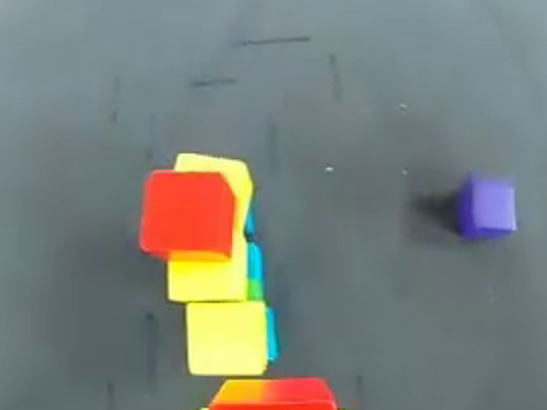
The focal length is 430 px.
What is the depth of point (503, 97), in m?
0.270
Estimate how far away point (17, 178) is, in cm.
28.5
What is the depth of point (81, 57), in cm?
29.8
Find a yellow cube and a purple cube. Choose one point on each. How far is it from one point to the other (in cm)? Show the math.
Yellow cube: at (223, 332), depth ~ 17.5 cm
Purple cube: at (487, 205), depth ~ 23.0 cm
Offset in the image plane ~ 16.2 cm
Depth offset = 23.0 - 17.5 = 5.5 cm
Straight-line distance = sqrt(offset in the image plane**2 + depth offset**2) = sqrt(16.2**2 + 5.5**2) = 17.1 cm
